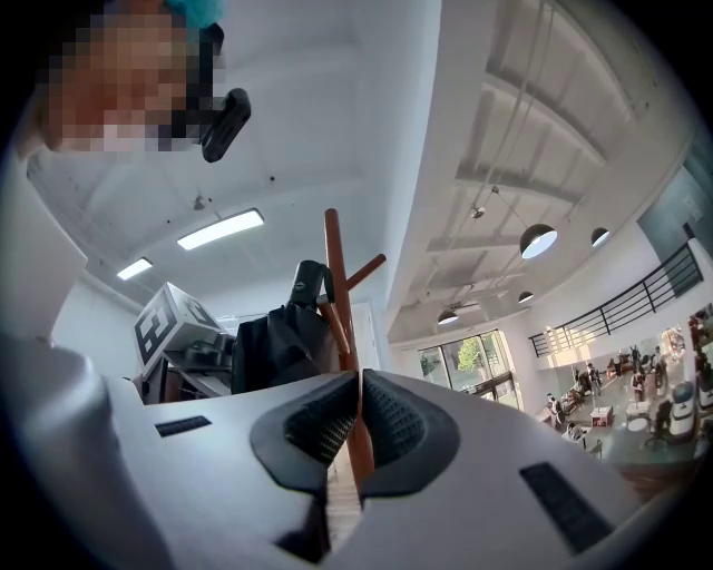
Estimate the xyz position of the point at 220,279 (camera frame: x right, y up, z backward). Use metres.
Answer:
(-2.681, 0.147, -2.679)

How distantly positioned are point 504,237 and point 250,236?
16.979ft

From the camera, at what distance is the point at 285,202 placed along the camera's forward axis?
2.17m

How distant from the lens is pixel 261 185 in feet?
6.21

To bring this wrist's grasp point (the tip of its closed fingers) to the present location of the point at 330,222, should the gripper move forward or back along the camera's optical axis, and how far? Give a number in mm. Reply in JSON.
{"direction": "forward", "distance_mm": 236}

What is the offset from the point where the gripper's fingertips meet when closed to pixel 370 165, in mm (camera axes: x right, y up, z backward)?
(130, 1531, -1662)

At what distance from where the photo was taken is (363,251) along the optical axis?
2.78 meters

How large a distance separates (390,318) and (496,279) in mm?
3940

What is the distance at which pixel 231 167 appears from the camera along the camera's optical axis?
61.17 inches

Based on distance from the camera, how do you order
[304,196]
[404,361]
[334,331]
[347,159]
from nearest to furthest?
[334,331] → [347,159] → [304,196] → [404,361]

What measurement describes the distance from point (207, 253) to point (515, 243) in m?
6.51

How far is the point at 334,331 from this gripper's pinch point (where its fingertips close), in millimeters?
86

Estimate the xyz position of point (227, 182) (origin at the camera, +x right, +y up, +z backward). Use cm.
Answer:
(-178.0, 142.4, -169.9)

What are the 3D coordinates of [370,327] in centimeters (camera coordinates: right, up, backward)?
(14.5, -56.9, -233.4)

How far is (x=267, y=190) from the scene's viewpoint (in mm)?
1990

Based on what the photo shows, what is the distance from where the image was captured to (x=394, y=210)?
50.41 inches

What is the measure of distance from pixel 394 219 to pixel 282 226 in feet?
6.42

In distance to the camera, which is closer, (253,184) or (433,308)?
(253,184)

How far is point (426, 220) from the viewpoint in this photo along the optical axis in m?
1.00

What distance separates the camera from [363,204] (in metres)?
2.40

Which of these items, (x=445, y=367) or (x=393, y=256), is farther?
(x=445, y=367)

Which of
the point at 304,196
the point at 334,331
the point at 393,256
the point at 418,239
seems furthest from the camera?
the point at 304,196

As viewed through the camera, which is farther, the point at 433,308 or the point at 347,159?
the point at 433,308

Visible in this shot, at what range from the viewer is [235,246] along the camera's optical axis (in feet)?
7.89

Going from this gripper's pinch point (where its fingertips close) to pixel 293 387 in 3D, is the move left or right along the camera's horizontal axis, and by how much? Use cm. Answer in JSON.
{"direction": "left", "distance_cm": 2.7}

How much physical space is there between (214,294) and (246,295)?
0.79 m
